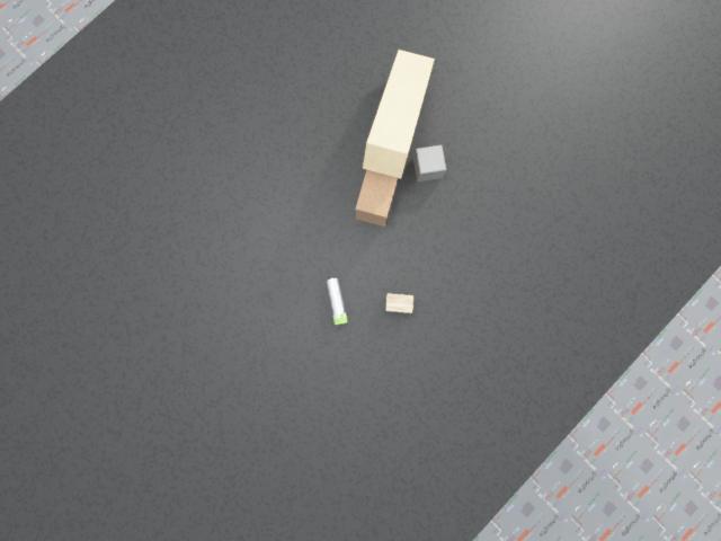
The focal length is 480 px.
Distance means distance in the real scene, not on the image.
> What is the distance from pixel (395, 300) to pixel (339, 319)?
0.084 metres
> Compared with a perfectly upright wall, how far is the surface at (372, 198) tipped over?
90°
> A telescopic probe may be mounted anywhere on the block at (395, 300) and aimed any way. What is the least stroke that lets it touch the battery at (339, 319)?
0.057 metres
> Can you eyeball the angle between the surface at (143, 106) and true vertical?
90°
